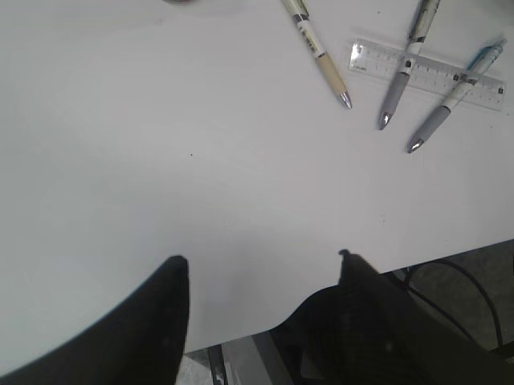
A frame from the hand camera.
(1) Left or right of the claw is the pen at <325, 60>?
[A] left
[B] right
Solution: [B] right
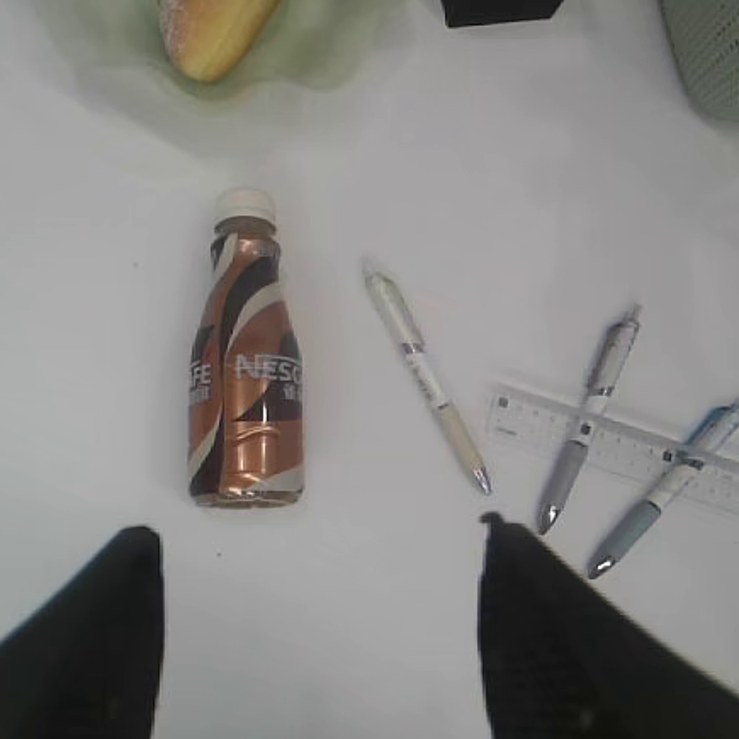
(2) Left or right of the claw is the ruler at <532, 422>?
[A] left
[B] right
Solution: [B] right
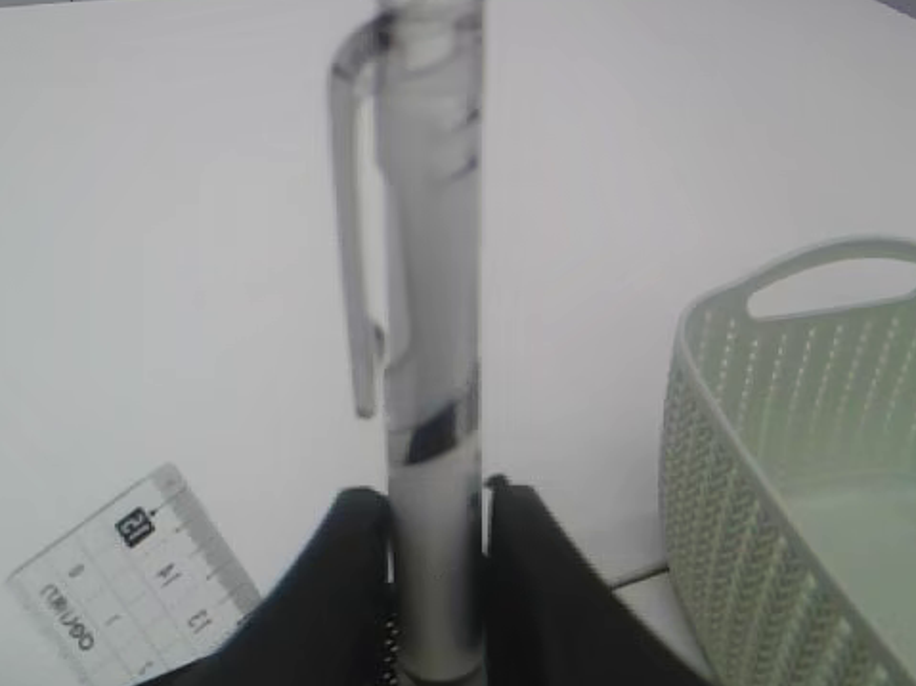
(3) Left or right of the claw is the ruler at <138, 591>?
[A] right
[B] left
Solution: [B] left
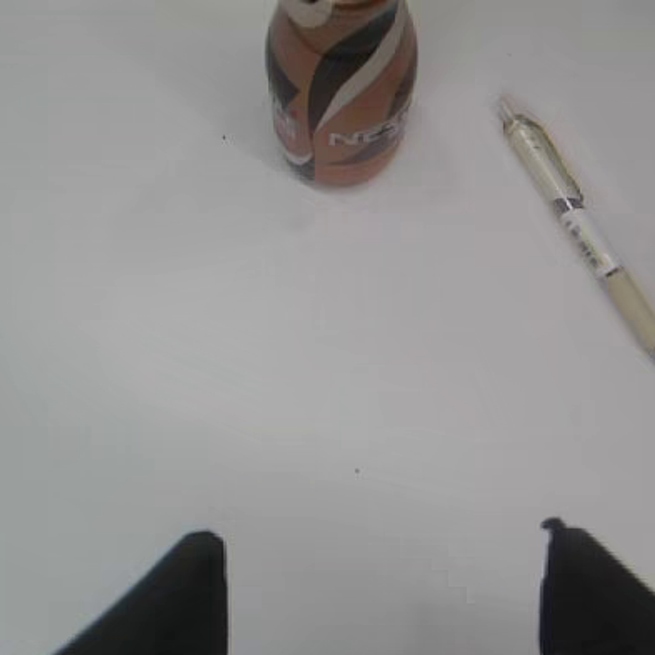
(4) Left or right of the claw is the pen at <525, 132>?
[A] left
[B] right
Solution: [B] right
